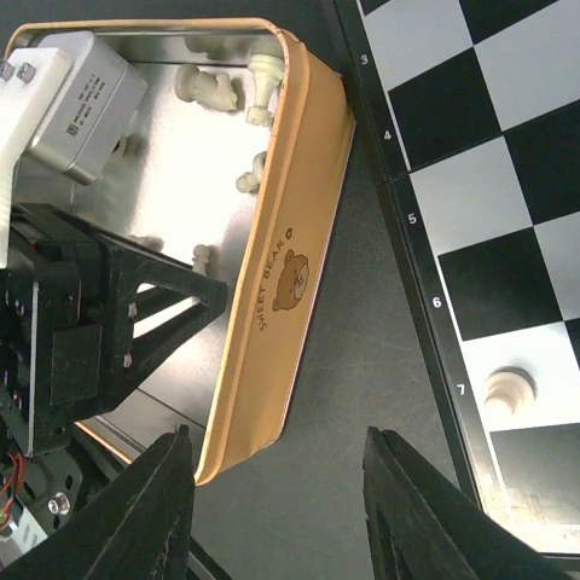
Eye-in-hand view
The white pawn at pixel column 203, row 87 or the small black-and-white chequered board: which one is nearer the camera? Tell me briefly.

Going with the small black-and-white chequered board.

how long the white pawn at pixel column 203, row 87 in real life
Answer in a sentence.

My estimate is 3.1cm.

